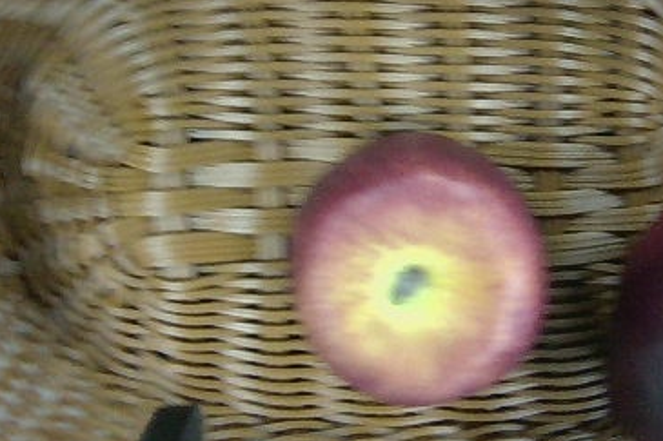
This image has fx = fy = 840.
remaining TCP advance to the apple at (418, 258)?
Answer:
Approximately 6.7 centimeters
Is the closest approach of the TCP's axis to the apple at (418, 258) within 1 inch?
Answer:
Yes
